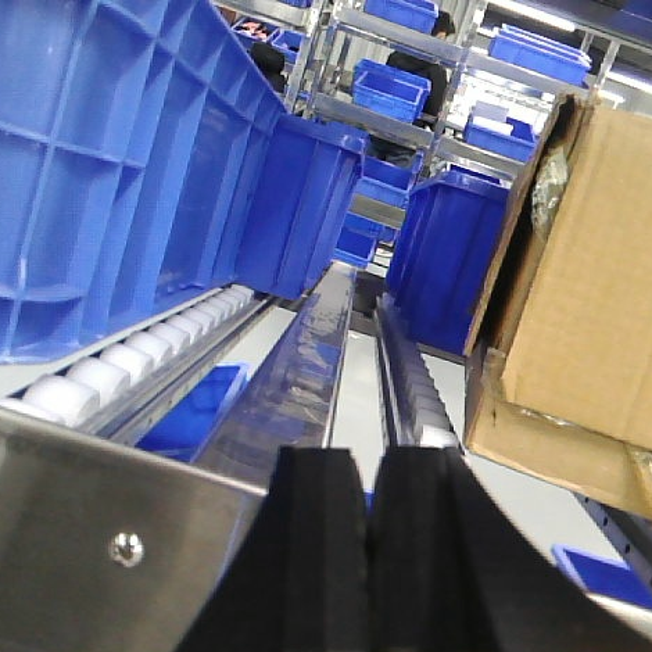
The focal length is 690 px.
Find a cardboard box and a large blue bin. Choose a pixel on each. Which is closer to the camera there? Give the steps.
Cardboard box: at (649, 326), depth ≈ 34.6 cm
Large blue bin: at (310, 172), depth ≈ 65.3 cm
Comparison: 34.6 < 65.3
Closer: cardboard box
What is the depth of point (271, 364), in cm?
33.5
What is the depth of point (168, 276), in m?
0.431
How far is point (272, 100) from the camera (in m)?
0.539
